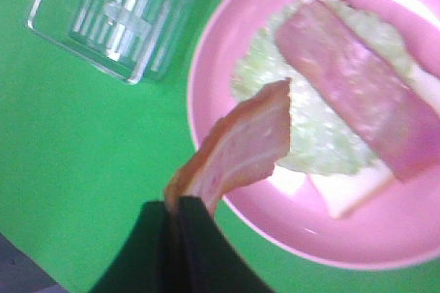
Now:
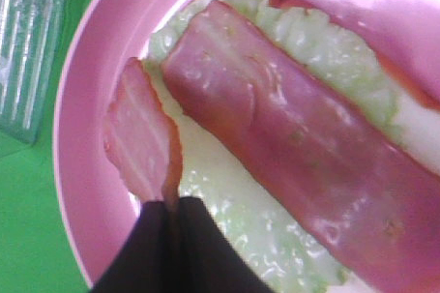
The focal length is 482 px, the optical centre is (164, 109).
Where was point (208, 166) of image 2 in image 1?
[294, 95]
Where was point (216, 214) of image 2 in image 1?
[297, 123]
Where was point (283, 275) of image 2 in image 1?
[335, 160]
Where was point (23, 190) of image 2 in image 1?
[140, 113]
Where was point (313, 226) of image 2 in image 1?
[358, 129]
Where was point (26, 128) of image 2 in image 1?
[154, 70]
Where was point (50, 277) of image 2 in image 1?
[151, 174]
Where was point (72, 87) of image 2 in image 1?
[207, 41]
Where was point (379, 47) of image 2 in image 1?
[404, 40]
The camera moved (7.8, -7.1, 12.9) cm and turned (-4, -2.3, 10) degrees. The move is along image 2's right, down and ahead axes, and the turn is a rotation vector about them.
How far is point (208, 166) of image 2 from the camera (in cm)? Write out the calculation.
Match in image 1: (294, 95)
Lens distortion: small
Corrected for the turn = (294, 95) rotated by (4, 2.3, -10) degrees = (308, 36)
Disparity in y = 36 - 166 = -130 px
Pixels from centre = 36 - 109 = -73 px
Depth = (focal length · move down - pixels from centre · move ahead) / disparity = (482 · (-7.1) - (-73) · 12.9) / (-130) = (-3422.2 - (-941.7)) / (-130) = -2480.5 / (-130) = 19.1 cm
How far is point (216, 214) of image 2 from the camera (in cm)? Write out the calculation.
Match in image 1: (297, 123)
Lens distortion: small
Corrected for the turn = (297, 123) rotated by (4, 2.3, -10) degrees = (316, 64)
Disparity in y = 64 - 214 = -150 px
Pixels from centre = 64 - 109 = -45 px
Depth = (focal length · move down - pixels from centre · move ahead) / disparity = (482 · (-7.1) - (-45) · 12.9) / (-150) = (-3422.2 - (-580.5)) / (-150) = -2841.7 / (-150) = 18.9 cm
